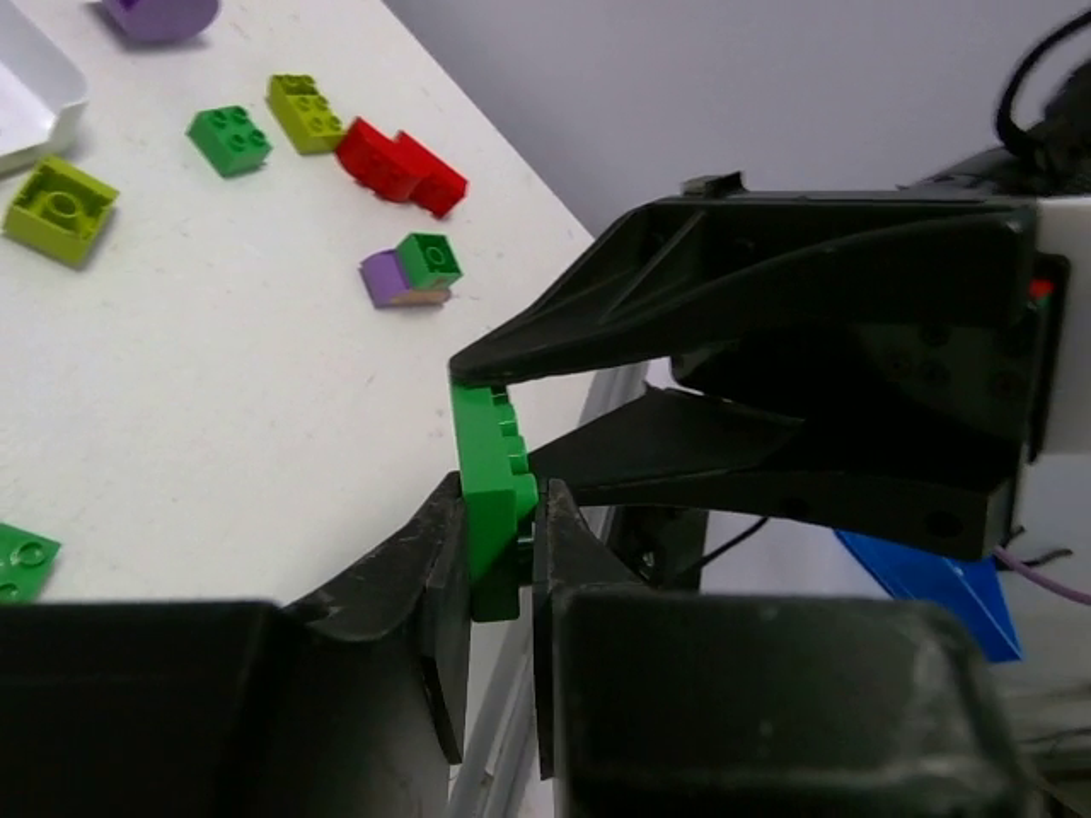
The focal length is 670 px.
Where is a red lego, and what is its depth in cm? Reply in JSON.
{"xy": [440, 188], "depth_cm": 50.1}
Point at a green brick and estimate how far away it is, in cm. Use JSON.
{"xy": [58, 213], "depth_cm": 29.7}
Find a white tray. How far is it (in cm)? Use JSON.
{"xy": [43, 89], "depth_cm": 32.7}
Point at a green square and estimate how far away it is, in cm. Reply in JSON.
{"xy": [430, 264], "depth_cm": 43.5}
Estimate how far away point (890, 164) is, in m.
0.628
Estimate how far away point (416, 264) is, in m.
0.429
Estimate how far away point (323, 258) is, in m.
0.425
